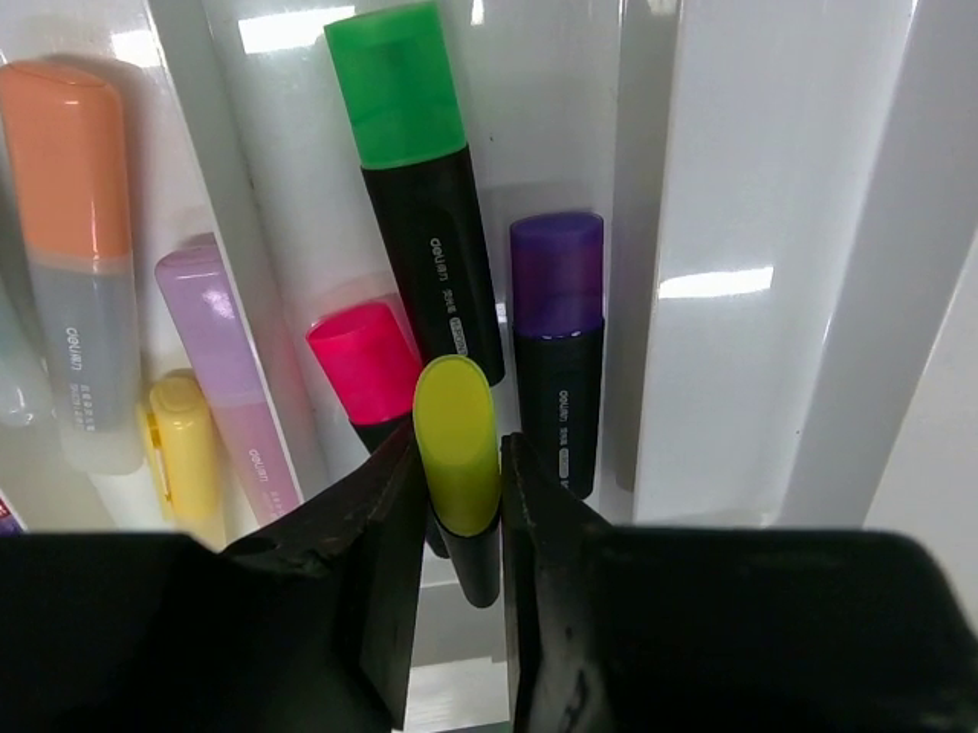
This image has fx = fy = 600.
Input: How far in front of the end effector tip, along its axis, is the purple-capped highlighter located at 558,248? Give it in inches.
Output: Something like 1.8in.
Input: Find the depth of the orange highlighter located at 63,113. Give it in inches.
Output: That's 5.2in.
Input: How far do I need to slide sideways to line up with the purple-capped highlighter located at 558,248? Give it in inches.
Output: 1.0in to the right, more or less.
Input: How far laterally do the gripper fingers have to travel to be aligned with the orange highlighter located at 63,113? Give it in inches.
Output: That's 3.5in to the left.
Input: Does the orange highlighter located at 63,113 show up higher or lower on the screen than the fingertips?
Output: The orange highlighter located at 63,113 is higher in the 2D image.
